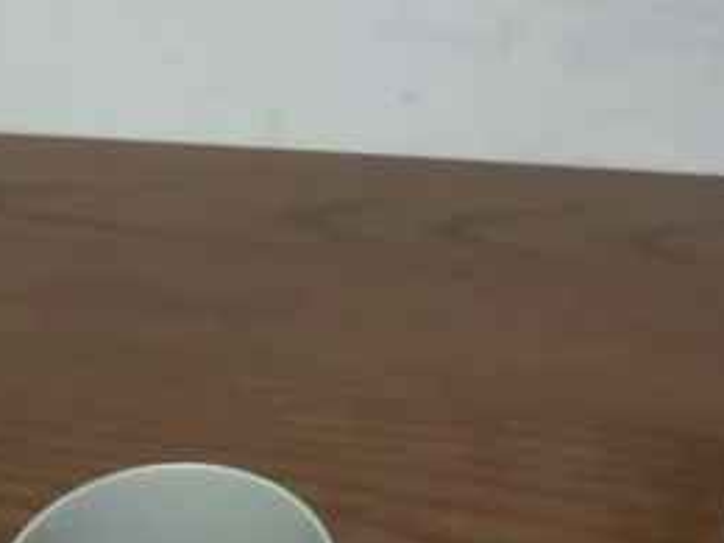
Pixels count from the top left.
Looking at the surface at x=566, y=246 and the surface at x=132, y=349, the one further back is the surface at x=566, y=246.
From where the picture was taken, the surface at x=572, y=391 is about 16.0in away.
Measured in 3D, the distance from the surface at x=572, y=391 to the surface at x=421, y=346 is 2.8in.
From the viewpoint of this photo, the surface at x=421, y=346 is 16.9in away.
